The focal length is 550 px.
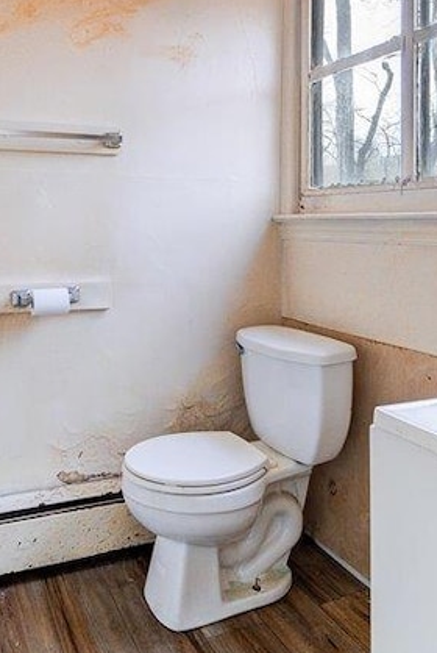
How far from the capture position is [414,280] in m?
1.51

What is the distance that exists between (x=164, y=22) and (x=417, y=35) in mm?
781

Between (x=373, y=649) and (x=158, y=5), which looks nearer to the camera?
(x=373, y=649)

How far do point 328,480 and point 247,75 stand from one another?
138 centimetres

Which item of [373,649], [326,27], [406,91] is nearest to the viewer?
[373,649]

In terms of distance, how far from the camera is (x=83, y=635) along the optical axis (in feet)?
5.12

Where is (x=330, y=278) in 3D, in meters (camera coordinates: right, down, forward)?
(0.35, -0.18, 1.81)

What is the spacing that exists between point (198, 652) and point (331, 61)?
5.79 feet

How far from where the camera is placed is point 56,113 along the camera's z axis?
157 centimetres

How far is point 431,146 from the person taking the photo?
1499mm

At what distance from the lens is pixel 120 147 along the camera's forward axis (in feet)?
5.51

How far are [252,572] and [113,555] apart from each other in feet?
1.47

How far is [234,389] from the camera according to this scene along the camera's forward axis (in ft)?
6.62

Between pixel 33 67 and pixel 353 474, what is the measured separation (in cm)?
156

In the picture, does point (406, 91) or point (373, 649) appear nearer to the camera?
point (373, 649)

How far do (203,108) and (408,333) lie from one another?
966 millimetres

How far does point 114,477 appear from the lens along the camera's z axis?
1866mm

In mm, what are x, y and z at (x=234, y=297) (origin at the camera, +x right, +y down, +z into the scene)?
(50, -125, 1970)

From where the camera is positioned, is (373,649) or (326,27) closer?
(373,649)

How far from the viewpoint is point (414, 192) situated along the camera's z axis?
5.03 feet

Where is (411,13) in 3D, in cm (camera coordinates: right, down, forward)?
(54, -89, 148)

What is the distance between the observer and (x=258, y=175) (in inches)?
76.3

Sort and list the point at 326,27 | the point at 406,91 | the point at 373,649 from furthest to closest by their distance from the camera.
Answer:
the point at 326,27, the point at 406,91, the point at 373,649
